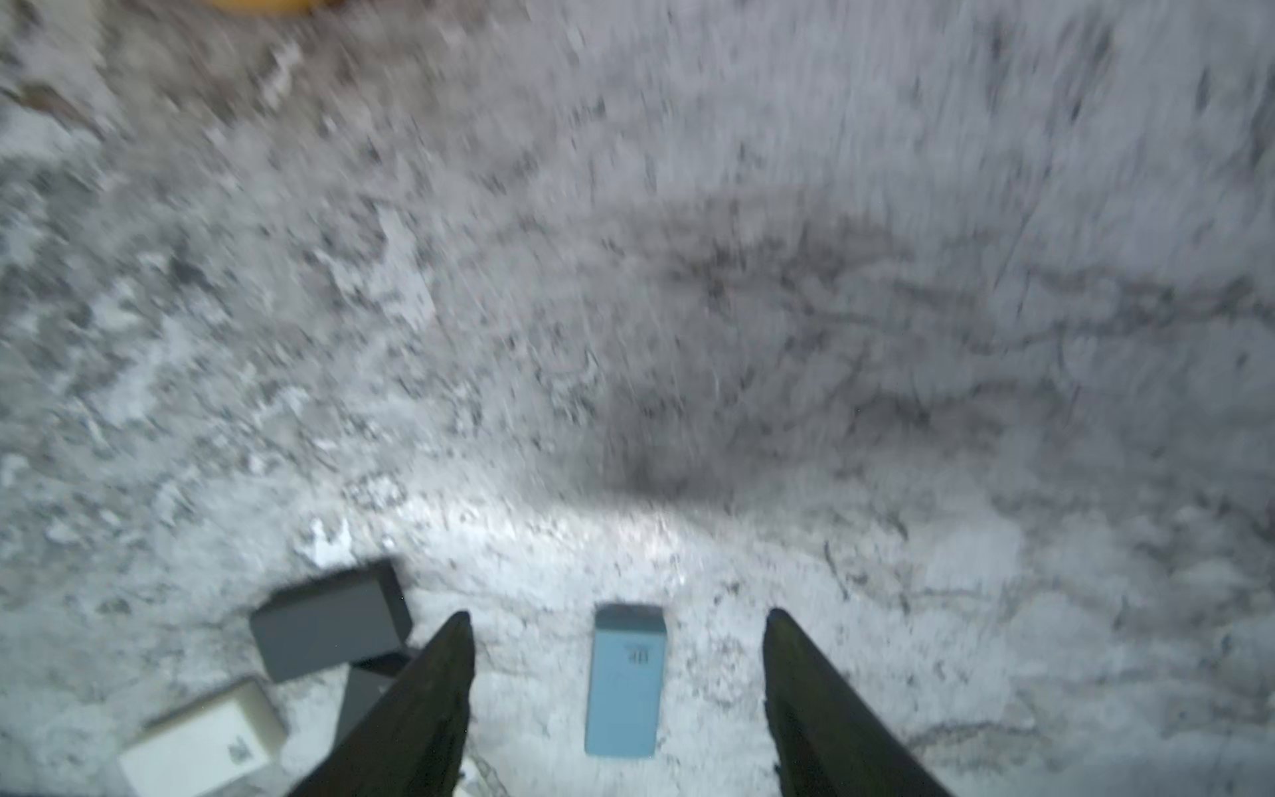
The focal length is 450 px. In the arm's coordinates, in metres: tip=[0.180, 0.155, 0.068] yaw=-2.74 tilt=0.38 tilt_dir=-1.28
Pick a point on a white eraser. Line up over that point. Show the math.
White eraser: pixel (223, 737)
Going straight down, the gripper lands at: (617, 526)
Offset right in the image ≈ -0.131 m
Offset up in the image ≈ -0.063 m
Image right, in the arm's axes = (cos(yaw), sin(yaw)) = (cos(-2.74), sin(-2.74)) = (-0.920, -0.391)
Image up, in the arm's axes = (-sin(yaw), cos(yaw)) = (0.391, -0.920)
Move = offset right * image right + offset up * image up = -0.131 * (-0.920, -0.391) + (-0.063) * (0.391, -0.920) = (0.096, 0.109) m
Goal = tip + move = (0.180, 0.155) + (0.096, 0.109) = (0.276, 0.264) m
Distance to move = sqrt(0.096^2 + 0.109^2) = 0.145 m
Already lined up (within 0.02 m)? 0.145 >= 0.02, so no
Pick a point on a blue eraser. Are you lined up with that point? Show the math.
Blue eraser: pixel (631, 635)
Going straight down, the gripper lands at: (617, 526)
Offset right in the image ≈ 0.004 m
Offset up in the image ≈ -0.031 m
Image right, in the arm's axes = (cos(yaw), sin(yaw)) = (cos(-2.74), sin(-2.74)) = (-0.920, -0.391)
Image up, in the arm's axes = (-sin(yaw), cos(yaw)) = (0.391, -0.920)
Move = offset right * image right + offset up * image up = 0.004 * (-0.920, -0.391) + (-0.031) * (0.391, -0.920) = (-0.016, 0.027) m
Goal = tip + move = (0.180, 0.155) + (-0.016, 0.027) = (0.164, 0.182) m
Distance to move = sqrt((-0.016)^2 + 0.027^2) = 0.031 m
Lined up (within 0.02 m)? 0.031 >= 0.02, so no
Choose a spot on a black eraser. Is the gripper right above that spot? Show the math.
Black eraser: pixel (325, 623)
Going straight down, the gripper lands at: (617, 526)
Offset right in the image ≈ -0.095 m
Offset up in the image ≈ -0.025 m
Image right, in the arm's axes = (cos(yaw), sin(yaw)) = (cos(-2.74), sin(-2.74)) = (-0.920, -0.391)
Image up, in the arm's axes = (-sin(yaw), cos(yaw)) = (0.391, -0.920)
Move = offset right * image right + offset up * image up = -0.095 * (-0.920, -0.391) + (-0.025) * (0.391, -0.920) = (0.078, 0.060) m
Goal = tip + move = (0.180, 0.155) + (0.078, 0.060) = (0.258, 0.215) m
Distance to move = sqrt(0.078^2 + 0.060^2) = 0.098 m
Lined up (within 0.02 m)? 0.098 >= 0.02, so no
